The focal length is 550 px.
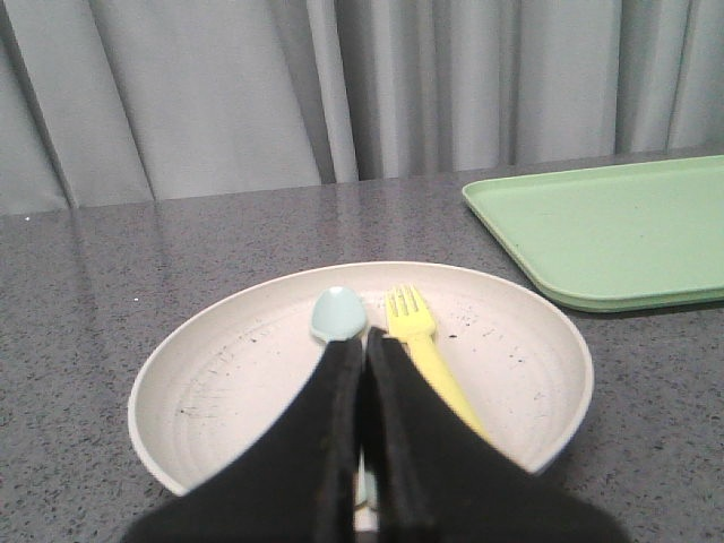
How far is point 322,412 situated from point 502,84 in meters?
0.62

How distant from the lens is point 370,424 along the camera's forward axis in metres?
0.11

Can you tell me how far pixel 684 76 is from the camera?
25.01 inches

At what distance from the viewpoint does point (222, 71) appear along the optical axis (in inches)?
23.33

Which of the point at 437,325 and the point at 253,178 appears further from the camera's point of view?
the point at 253,178

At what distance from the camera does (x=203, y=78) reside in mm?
594

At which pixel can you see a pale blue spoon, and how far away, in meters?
(337,313), 0.317 meters

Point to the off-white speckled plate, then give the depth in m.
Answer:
[227, 375], 0.286 m

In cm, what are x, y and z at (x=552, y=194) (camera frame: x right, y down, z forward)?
(18.0, -5.0, 52.7)

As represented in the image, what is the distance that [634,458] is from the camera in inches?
8.45

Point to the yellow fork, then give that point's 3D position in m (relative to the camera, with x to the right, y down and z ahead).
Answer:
[413, 326], at (0.027, 0.043, 0.300)

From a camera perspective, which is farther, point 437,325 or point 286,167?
point 286,167

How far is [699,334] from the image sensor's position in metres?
0.29

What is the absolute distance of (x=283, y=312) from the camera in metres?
0.33

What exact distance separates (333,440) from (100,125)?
61.0 centimetres

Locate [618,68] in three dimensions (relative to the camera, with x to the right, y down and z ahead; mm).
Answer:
(289, -202, 634)

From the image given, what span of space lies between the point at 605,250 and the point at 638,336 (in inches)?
4.45

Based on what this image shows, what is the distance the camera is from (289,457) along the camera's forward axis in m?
0.07

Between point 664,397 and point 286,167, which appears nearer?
point 664,397

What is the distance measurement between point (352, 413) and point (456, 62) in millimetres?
588
